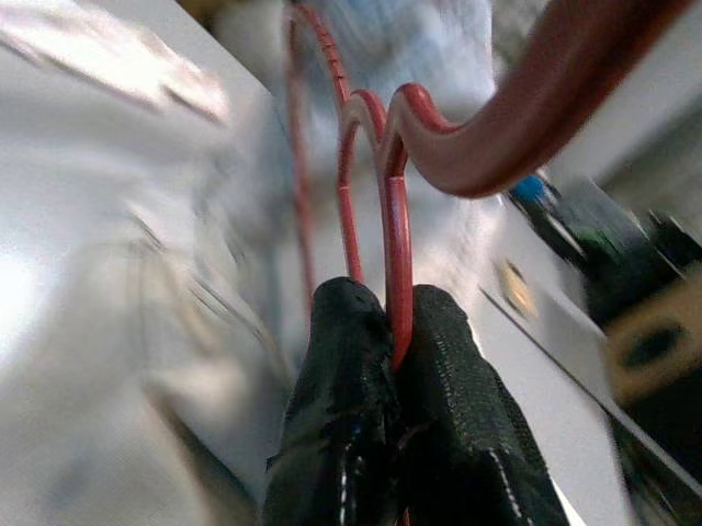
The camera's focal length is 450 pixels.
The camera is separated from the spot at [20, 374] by 8.6 inches.
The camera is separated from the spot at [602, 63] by 1.8 inches.
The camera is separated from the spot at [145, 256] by 11.2 inches.
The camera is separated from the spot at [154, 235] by 12.3 inches.
